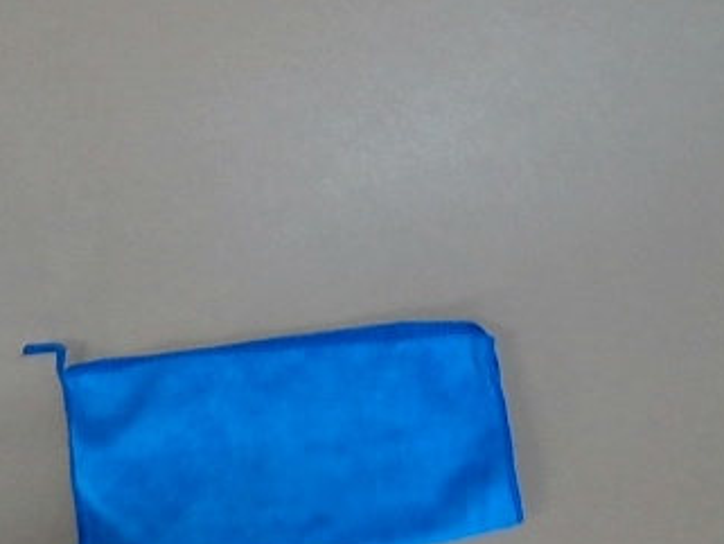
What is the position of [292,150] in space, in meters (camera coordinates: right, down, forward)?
(-0.047, -0.080, 0.578)

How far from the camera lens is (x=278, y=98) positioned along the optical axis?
0.574 metres

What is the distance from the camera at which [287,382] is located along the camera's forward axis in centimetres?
58.3

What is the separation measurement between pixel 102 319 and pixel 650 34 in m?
0.407

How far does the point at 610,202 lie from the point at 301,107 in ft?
0.698

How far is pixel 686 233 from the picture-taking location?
1.933ft

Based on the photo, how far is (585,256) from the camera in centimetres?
58.7

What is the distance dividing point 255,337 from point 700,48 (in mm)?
347

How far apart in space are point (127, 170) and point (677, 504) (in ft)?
1.419

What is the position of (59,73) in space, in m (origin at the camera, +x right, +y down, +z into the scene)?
(-0.200, -0.131, 0.567)

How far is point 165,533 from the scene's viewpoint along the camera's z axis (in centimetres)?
58.2

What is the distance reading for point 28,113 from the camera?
0.567 meters

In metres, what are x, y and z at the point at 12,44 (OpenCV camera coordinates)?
(-0.231, -0.151, 0.564)

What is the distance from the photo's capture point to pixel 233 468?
584 mm

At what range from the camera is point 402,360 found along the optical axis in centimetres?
58.4

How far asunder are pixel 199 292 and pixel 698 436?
1.143 ft

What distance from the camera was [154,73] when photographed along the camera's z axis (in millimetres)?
570

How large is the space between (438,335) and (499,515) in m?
0.128
